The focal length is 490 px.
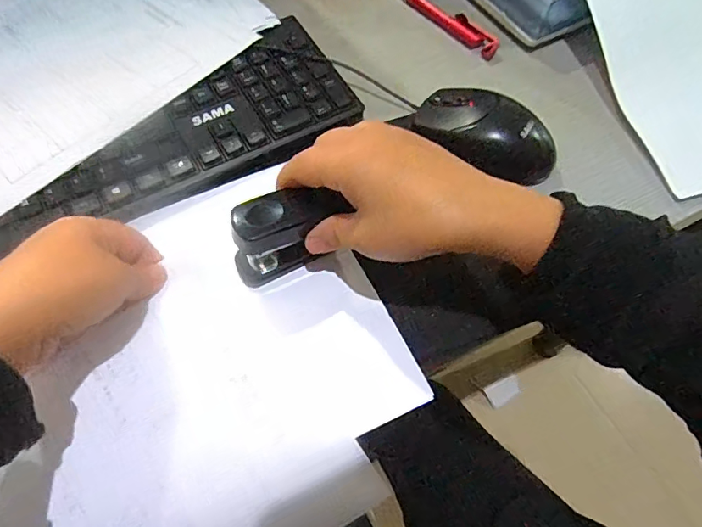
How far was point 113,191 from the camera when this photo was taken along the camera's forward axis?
1.131 ft

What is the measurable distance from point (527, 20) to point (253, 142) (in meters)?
0.27

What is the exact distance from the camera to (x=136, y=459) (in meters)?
0.27

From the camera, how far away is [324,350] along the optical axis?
312 millimetres

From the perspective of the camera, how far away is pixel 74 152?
35.3 cm

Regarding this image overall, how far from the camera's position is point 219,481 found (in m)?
0.28

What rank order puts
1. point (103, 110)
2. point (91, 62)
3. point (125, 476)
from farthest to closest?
point (91, 62), point (103, 110), point (125, 476)

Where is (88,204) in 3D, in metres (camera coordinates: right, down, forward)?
(-0.188, -0.042, 0.340)

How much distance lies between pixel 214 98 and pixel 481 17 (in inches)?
10.48

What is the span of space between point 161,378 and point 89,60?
0.30m

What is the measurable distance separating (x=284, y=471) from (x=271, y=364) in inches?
2.49

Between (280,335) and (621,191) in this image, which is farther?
(621,191)

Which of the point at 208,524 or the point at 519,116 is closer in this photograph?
the point at 208,524

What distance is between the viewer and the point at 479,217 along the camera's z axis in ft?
0.81

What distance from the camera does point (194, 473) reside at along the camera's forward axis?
0.28 m

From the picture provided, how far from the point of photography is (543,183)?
0.39 metres

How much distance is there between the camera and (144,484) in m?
0.27

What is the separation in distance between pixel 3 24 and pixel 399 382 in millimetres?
477

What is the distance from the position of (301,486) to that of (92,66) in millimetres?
374

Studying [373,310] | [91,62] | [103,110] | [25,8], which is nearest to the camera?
[373,310]

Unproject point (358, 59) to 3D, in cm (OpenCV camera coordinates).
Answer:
(0.6, -19.1, 46.4)

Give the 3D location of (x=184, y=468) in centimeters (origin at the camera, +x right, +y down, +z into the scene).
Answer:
(-9.7, 12.0, 27.5)

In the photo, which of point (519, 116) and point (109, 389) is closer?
point (109, 389)
